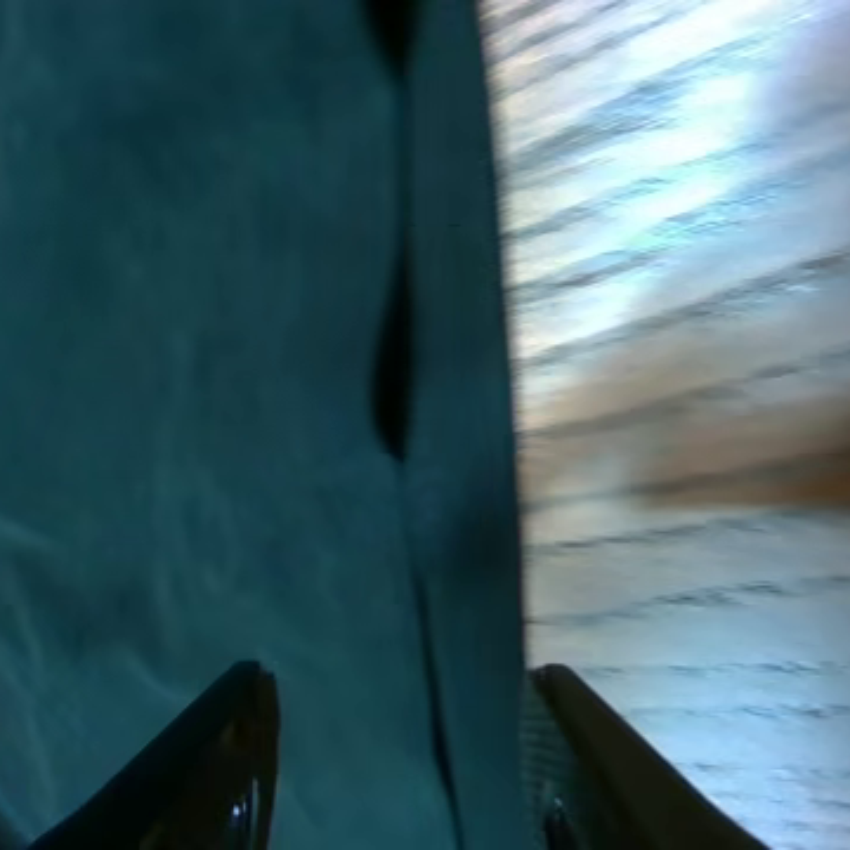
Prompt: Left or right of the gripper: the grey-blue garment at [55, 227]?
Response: My answer: left.

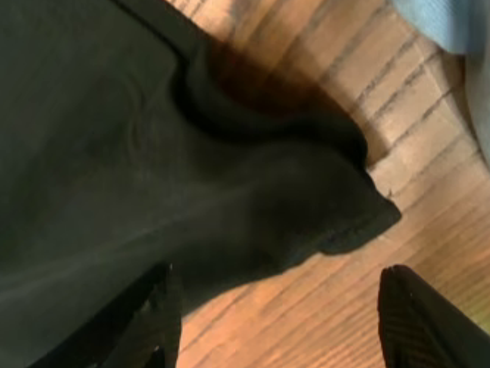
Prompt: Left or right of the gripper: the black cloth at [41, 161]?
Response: My answer: left.

